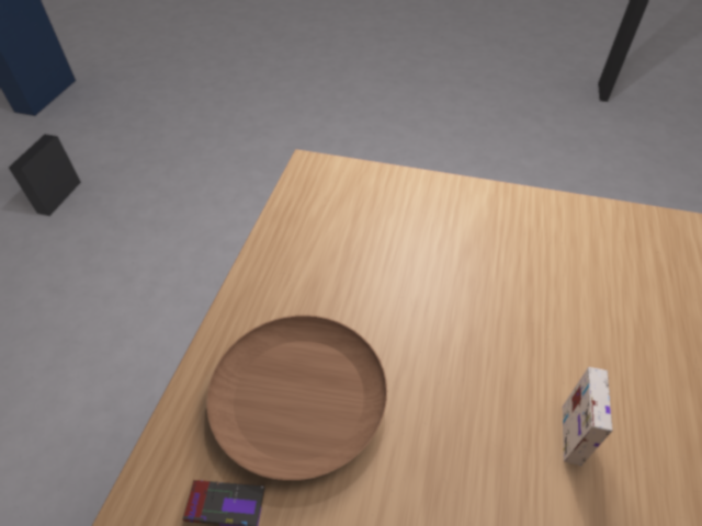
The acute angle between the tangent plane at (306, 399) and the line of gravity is 90°.
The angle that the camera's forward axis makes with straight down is 41°.
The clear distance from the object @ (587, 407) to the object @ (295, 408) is 7.5 inches.
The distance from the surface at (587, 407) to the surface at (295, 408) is 11.9 inches.
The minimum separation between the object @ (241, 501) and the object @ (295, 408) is 0.5 inches.
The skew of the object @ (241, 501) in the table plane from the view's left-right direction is 5°.
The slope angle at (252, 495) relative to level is 0°.
